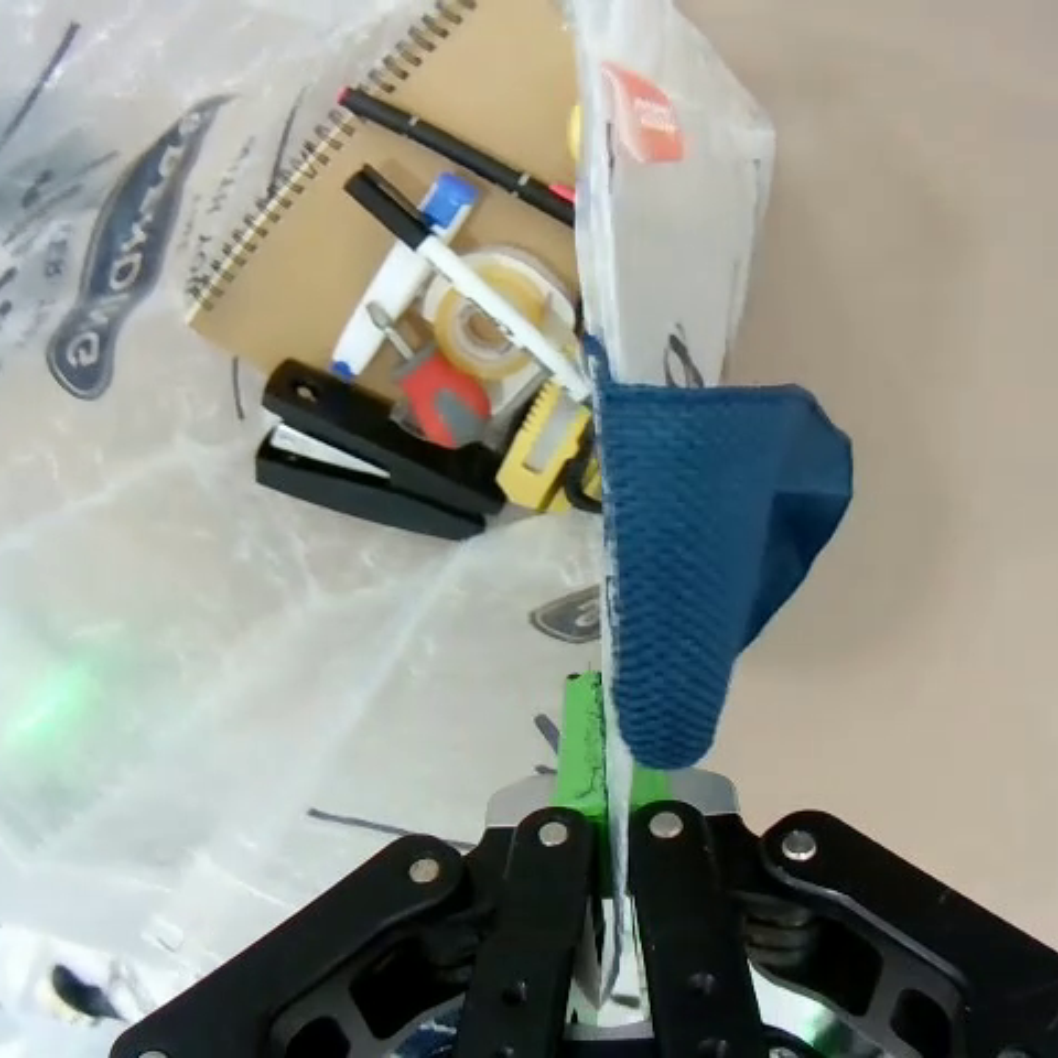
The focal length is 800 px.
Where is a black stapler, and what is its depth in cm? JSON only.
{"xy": [430, 490], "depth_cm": 34.7}
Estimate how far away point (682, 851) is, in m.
0.10
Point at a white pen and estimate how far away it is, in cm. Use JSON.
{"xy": [382, 199], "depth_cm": 29.4}
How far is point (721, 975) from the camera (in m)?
0.08
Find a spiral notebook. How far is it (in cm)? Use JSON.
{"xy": [303, 298], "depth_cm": 33.4}
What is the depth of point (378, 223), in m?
0.32
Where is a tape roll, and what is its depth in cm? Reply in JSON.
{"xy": [470, 340], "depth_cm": 32.4}
